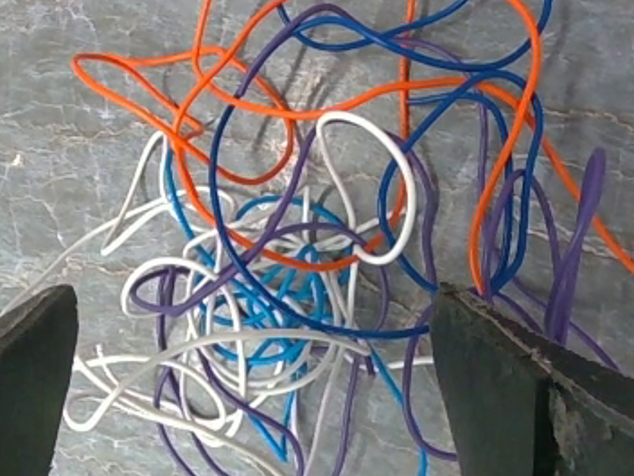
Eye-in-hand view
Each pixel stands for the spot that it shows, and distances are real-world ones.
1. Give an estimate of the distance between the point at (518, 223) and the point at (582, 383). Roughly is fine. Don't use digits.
One hundred one millimetres
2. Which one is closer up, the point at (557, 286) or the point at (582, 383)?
The point at (582, 383)
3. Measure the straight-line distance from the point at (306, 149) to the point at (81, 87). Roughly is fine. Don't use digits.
Eighty-seven millimetres
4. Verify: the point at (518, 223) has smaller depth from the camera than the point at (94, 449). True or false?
True
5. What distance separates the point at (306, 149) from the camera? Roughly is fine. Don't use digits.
Two hundred five millimetres
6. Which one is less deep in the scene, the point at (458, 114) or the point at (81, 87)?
The point at (458, 114)
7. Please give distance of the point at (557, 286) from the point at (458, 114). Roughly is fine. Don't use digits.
Fifty-three millimetres
